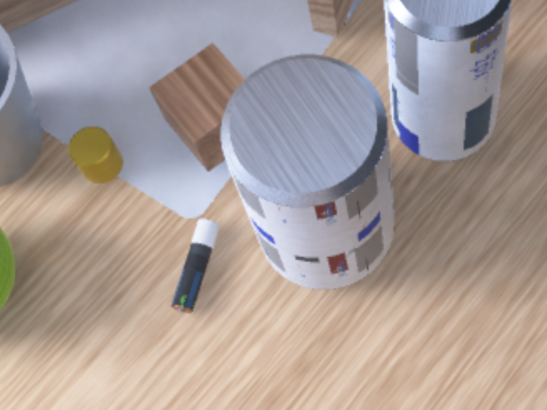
Tell me if the point at x=94, y=162 is beyond 1 m from the camera. -> no
depth from camera for the battery at x=195, y=265
Report lengths in metres. Number only. -> 0.554
Give me the range from the camera to the point at x=439, y=84. Report lengths in metres. Number only. -> 0.484
Where along the depth axis is the point at x=260, y=145, counting from the camera (metres)? Number only. -> 0.449
How far is the point at x=110, y=305 from where the picture was taken (metres)? Number only. -> 0.564
Estimate how far from the lens the point at x=270, y=129 is. Report lengths in metres. Number only. -> 0.451
depth from camera for the point at x=396, y=42
Report lengths in metres. Number only. -> 0.474
